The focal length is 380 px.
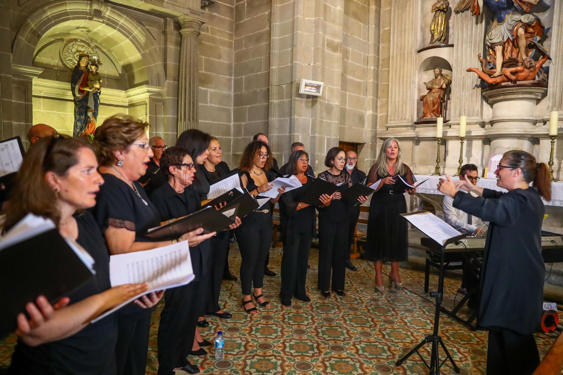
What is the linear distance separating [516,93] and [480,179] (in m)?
1.94

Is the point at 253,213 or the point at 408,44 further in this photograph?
the point at 408,44

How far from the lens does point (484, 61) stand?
22.7ft

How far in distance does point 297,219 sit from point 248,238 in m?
0.59

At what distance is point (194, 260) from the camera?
8.03ft

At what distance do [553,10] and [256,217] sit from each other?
21.3 feet

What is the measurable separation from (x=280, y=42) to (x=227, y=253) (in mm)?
4908

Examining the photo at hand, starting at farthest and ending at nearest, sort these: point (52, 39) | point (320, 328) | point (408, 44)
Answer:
point (408, 44) → point (52, 39) → point (320, 328)

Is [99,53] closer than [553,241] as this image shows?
No

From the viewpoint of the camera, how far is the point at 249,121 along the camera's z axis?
794 cm

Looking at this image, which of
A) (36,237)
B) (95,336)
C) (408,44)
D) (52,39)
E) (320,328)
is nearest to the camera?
(36,237)

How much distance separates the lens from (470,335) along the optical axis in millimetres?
3338

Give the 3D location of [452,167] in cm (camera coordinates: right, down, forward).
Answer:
(337, -39, 752)

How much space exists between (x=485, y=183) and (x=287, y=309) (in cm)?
376

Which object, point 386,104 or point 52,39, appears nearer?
point 52,39

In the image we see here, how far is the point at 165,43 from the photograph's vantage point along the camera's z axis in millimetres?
7160

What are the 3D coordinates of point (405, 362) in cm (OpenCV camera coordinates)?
(93, 131, 287)

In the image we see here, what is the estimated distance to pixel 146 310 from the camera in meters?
1.84

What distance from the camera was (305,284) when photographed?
4.23m

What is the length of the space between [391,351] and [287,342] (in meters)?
0.83

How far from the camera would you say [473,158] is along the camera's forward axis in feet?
24.0

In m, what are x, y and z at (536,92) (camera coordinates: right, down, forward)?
(4.30, -1.60, 6.46)

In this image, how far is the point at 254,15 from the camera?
25.7ft
